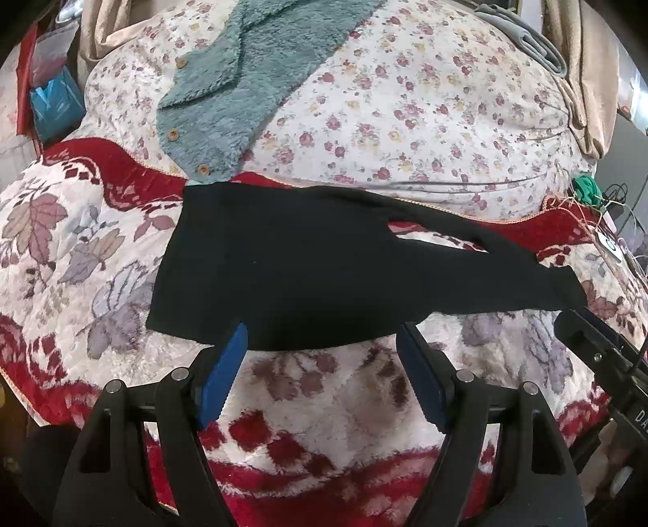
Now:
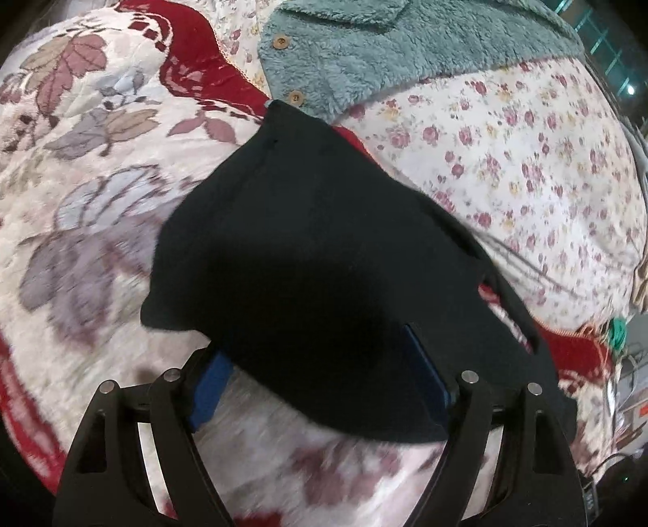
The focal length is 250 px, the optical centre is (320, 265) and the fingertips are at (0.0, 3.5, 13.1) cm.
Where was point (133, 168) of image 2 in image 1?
[124, 268]
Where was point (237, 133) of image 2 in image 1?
[173, 218]
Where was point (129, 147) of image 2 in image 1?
[115, 259]
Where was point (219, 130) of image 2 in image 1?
[162, 223]
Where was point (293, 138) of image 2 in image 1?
[202, 206]
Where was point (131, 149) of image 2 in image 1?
[116, 259]
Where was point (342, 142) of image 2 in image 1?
[236, 189]
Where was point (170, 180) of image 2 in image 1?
[147, 264]
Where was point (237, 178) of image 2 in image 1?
[178, 247]
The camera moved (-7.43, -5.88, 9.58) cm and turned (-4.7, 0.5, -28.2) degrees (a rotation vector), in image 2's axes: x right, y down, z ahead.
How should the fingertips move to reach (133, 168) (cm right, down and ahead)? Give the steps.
Same point in image 1: (124, 268)
Lens distortion: too large to triangulate
Depth ≈ 13.6 cm
Right of the camera ≈ -14.0 cm
Down from the camera ≈ -7.2 cm
Offset = (right, down, depth) - fingertips = (-14.0, -7.2, 13.6) - (0.0, 3.5, 13.1) = (-14.0, -10.7, 0.5) cm
Between the fingers? no
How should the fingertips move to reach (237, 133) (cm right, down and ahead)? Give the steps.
Same point in image 1: (173, 218)
Lens distortion: too large to triangulate
Depth ≈ 21.3 cm
Right of the camera ≈ -8.2 cm
Down from the camera ≈ -13.1 cm
Offset = (right, down, depth) - fingertips = (-8.2, -13.1, 21.3) - (0.0, 3.5, 13.1) = (-8.2, -16.6, 8.2) cm
Between the fingers? no
